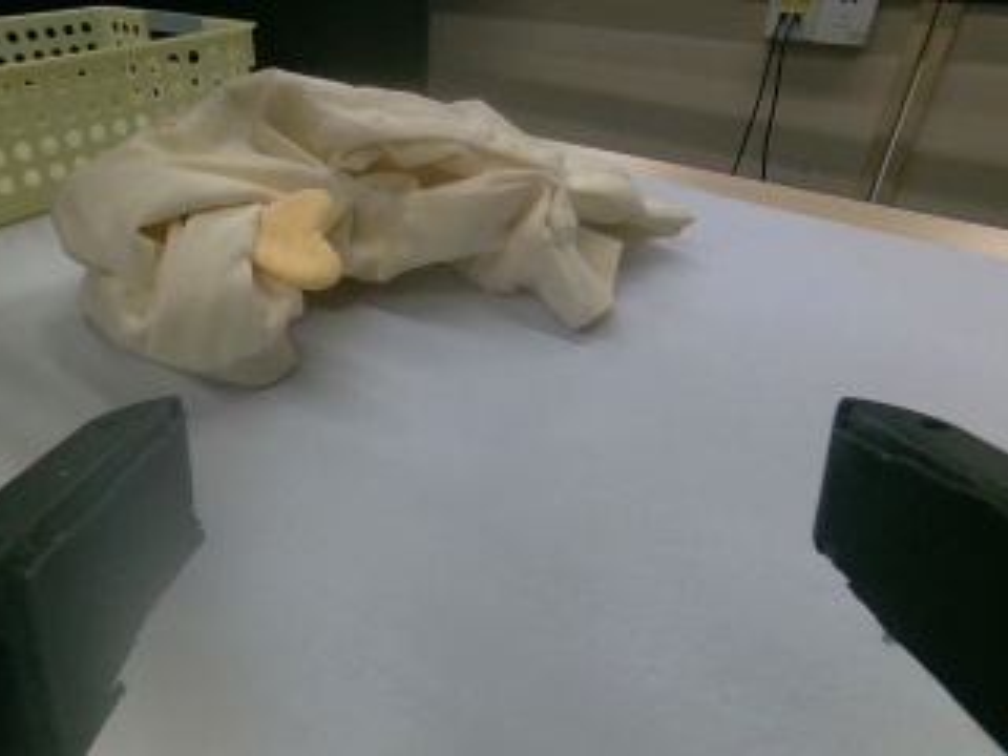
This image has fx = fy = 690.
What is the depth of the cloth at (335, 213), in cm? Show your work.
Actual size ~ 23.9 cm
Edge pixels: (77, 261), (613, 163)
Apparent size = sqrt((613 - 77)**2 + (261 - 163)**2) = 545 px
Depth = focal length * actual size / apparent size = 690 * 23.9 / 545 = 30.3 cm
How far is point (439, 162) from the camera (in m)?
0.289
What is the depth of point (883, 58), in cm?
121.2
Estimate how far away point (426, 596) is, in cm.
18.3
